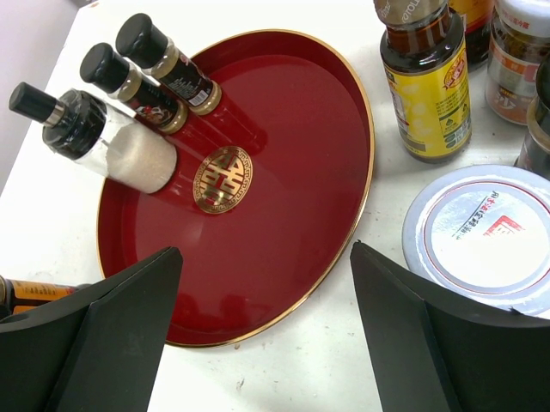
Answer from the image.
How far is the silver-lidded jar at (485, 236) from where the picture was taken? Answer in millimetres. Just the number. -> 127
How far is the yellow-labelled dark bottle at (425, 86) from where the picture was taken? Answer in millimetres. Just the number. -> 164
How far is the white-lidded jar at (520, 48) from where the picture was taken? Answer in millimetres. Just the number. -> 164
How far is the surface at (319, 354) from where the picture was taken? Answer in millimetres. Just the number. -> 236
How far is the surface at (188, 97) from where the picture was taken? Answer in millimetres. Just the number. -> 339
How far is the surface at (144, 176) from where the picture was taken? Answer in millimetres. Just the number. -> 338
